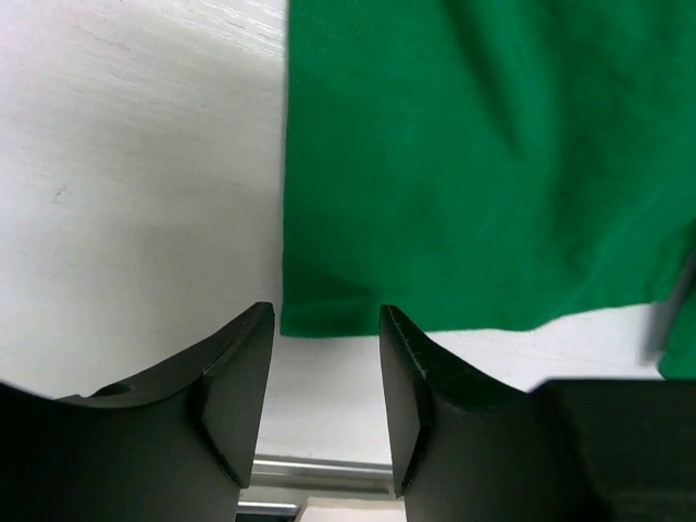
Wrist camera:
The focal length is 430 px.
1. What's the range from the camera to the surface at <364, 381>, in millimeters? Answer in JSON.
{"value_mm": 191}
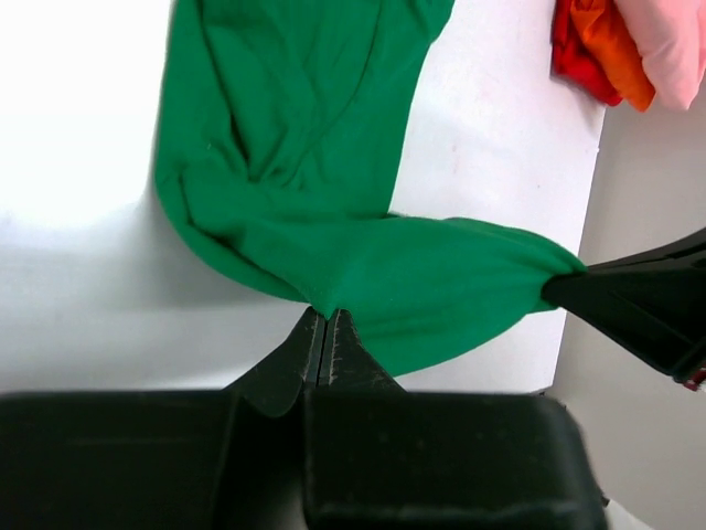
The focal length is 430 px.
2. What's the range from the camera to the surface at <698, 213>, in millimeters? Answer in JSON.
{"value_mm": 638}
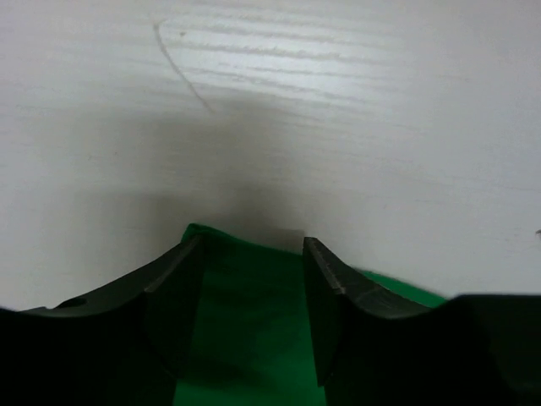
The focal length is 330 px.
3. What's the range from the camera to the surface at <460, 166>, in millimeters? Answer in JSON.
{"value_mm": 152}
